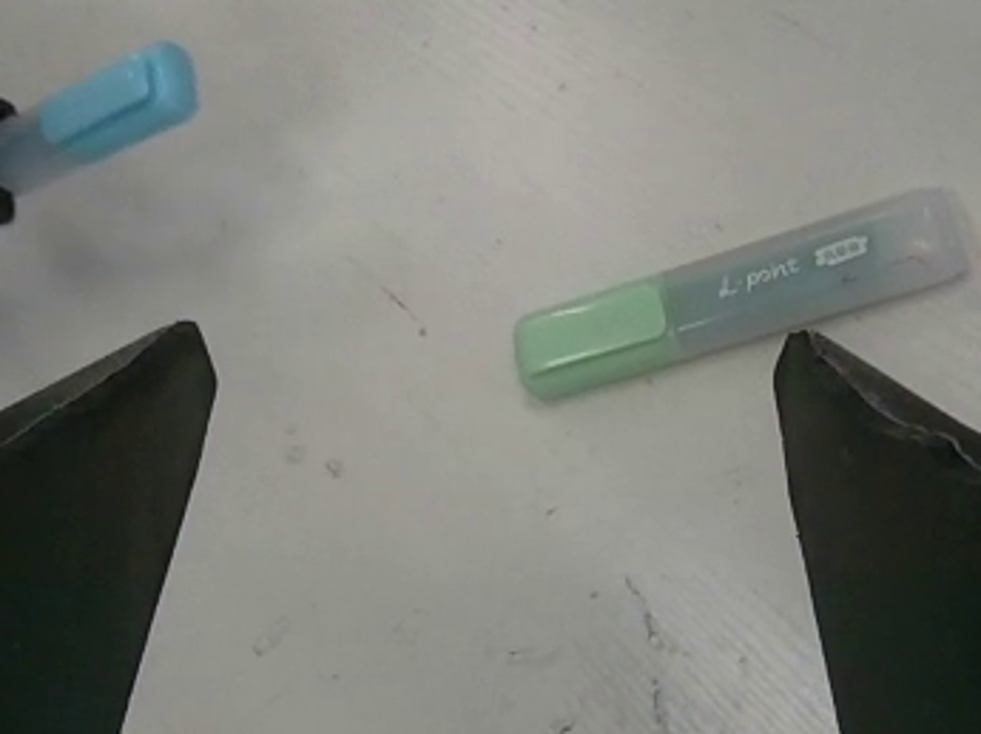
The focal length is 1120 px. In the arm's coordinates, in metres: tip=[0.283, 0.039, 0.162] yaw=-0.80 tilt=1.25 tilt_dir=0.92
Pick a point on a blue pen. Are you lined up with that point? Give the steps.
Blue pen: at (143, 92)
Where the gripper would land, going straight down: (750, 483)
Error right in the image ≈ -0.136 m
Error up in the image ≈ 0.096 m
Image right, in the arm's axes = (cos(yaw), sin(yaw)) = (cos(-0.80), sin(-0.80)) = (0.697, -0.717)
Image up, in the arm's axes = (-sin(yaw), cos(yaw)) = (0.717, 0.697)
Move = error right × image right + error up × image up = -0.136 × (0.697, -0.717) + 0.096 × (0.717, 0.697) = (-0.026, 0.164) m
New position = tip + move = (0.283, 0.039) + (-0.026, 0.164) = (0.257, 0.203) m
Length of the move = √((-0.026)² + 0.164²) = 0.166 m
Lined up (within 0.02 m)? 0.166 ≥ 0.02, so no
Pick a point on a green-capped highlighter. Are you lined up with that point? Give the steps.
Green-capped highlighter: at (888, 248)
Where the gripper would land, going straight down: (750, 483)
Error right in the image ≈ 0.040 m
Error up in the image ≈ 0.052 m
Image right, in the arm's axes = (cos(yaw), sin(yaw)) = (cos(-0.80), sin(-0.80)) = (0.697, -0.717)
Image up, in the arm's axes = (-sin(yaw), cos(yaw)) = (0.717, 0.697)
Move = error right × image right + error up × image up = 0.040 × (0.697, -0.717) + 0.052 × (0.717, 0.697) = (0.065, 0.008) m
New position = tip + move = (0.283, 0.039) + (0.065, 0.008) = (0.348, 0.047) m
Length of the move = √(0.065² + 0.008²) = 0.065 m
Lined up (within 0.02 m)? 0.065 ≥ 0.02, so no
